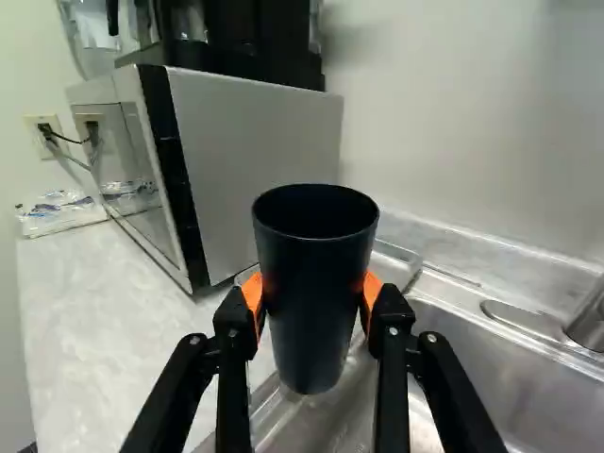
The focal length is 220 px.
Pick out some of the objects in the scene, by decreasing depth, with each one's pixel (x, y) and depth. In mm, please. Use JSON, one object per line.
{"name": "black coffee maker", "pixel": [276, 41], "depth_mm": 340}
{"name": "silver microwave", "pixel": [180, 159], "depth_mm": 262}

